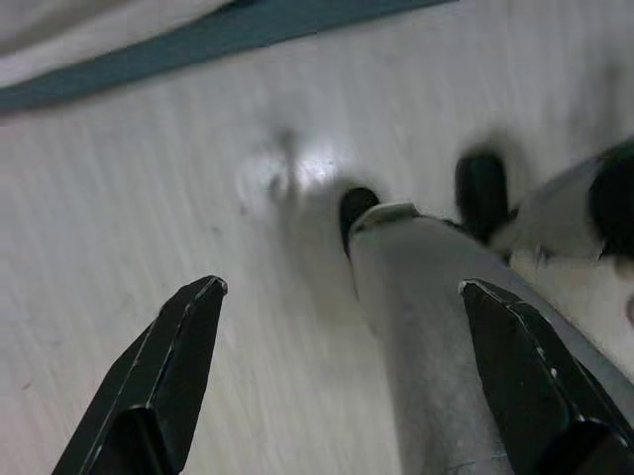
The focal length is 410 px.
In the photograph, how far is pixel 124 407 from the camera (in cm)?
6.5

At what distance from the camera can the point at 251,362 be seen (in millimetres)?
662

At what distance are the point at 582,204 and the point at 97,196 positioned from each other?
0.616 meters

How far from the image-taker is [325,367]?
665 millimetres

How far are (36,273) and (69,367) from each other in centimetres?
17.0

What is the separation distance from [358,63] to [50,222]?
20.32 inches

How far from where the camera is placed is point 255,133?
22.87 inches

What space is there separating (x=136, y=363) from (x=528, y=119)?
2.133 ft

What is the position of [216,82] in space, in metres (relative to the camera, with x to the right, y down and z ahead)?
(-0.143, -0.214, 0.565)

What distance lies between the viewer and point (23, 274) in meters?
0.638

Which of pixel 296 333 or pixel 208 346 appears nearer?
pixel 208 346

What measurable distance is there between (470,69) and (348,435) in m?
0.614

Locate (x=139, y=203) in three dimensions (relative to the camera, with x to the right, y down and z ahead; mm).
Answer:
(-267, -47, 601)

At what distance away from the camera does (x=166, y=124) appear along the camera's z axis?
1.902ft

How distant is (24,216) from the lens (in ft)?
2.000

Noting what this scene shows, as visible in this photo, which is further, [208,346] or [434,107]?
[434,107]

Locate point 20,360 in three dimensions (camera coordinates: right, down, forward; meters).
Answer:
(-0.501, 0.212, 0.677)

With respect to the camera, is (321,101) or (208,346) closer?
(208,346)

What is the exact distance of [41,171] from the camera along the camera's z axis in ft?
1.936

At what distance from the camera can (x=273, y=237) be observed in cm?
61.5
